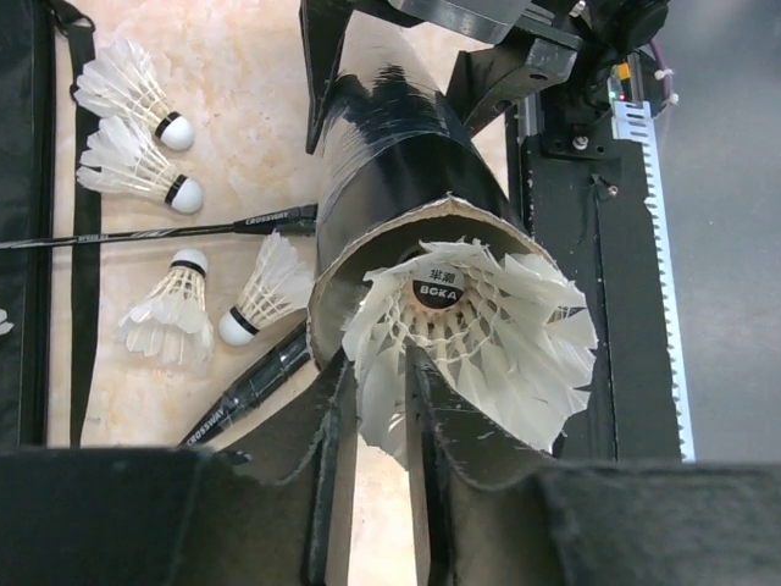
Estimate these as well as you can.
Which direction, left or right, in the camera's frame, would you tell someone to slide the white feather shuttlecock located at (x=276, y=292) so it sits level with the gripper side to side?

right

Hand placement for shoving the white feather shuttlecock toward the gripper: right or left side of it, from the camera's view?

left

